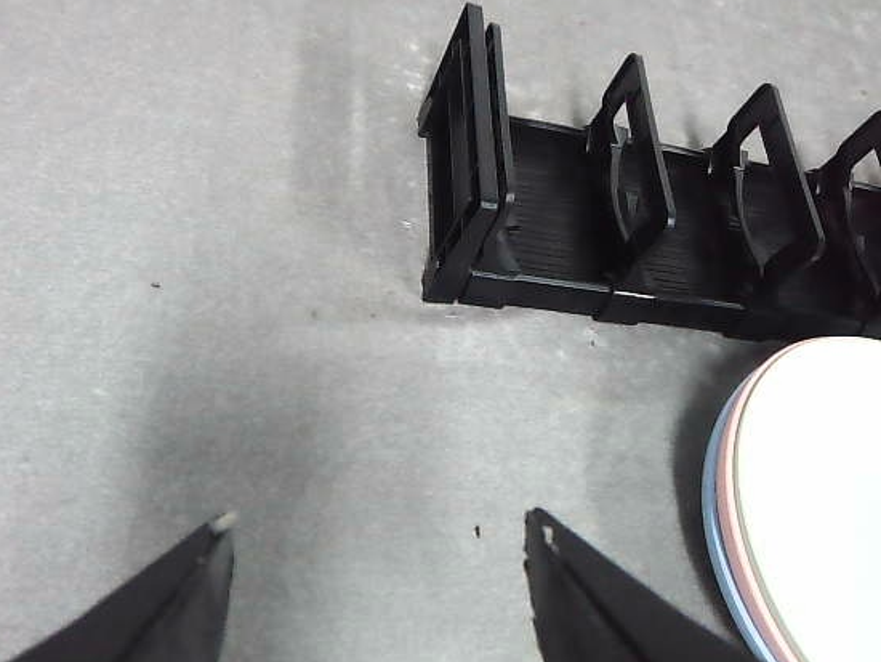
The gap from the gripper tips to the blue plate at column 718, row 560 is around 10 inches.
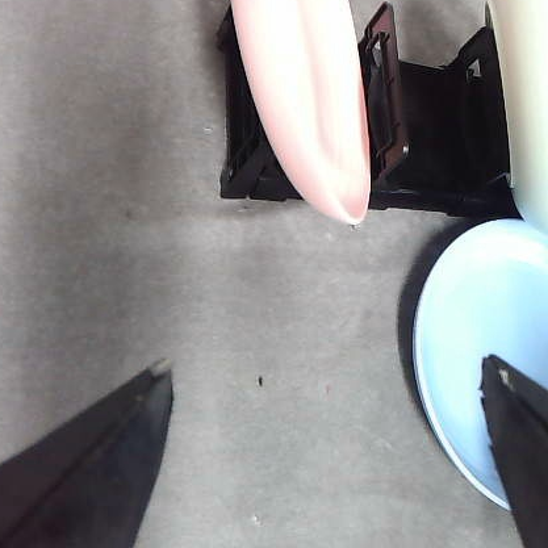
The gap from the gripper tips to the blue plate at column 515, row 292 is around 14 inches.
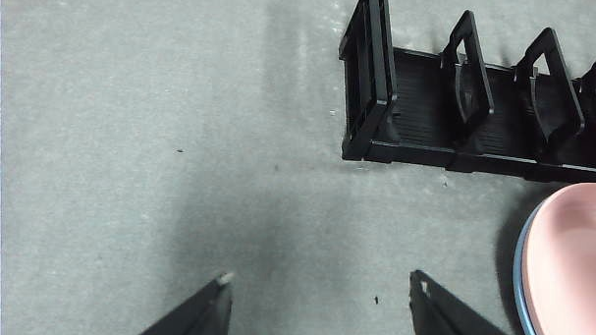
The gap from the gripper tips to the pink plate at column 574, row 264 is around 13 inches.
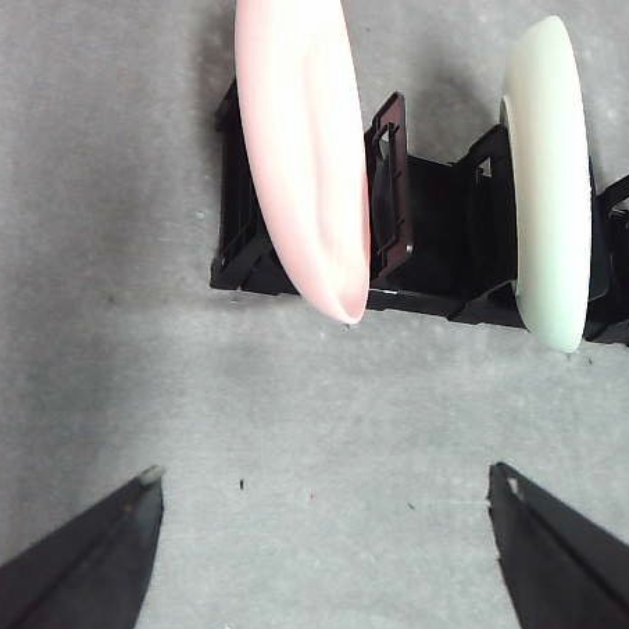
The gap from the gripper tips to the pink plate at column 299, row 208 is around 6 inches.
